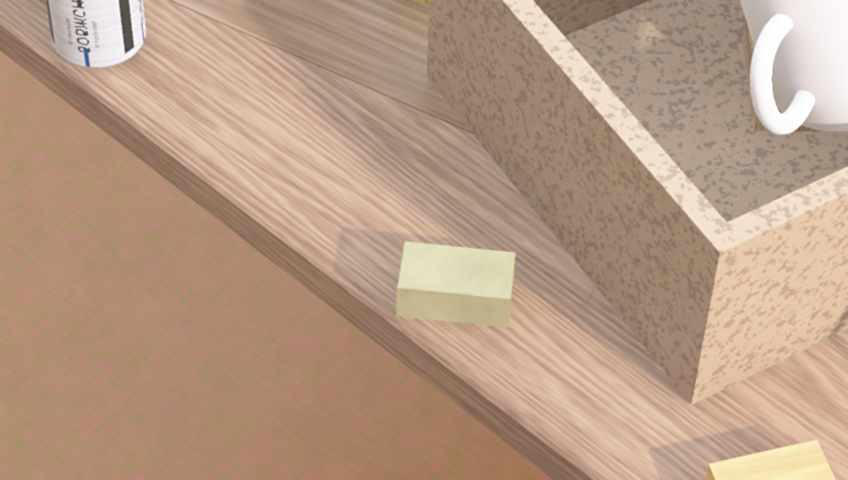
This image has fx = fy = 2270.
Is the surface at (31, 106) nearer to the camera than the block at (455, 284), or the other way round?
the block at (455, 284)

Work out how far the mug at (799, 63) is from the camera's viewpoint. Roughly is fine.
approx. 4 ft

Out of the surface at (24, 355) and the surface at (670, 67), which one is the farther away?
the surface at (24, 355)

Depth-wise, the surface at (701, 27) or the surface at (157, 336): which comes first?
the surface at (701, 27)

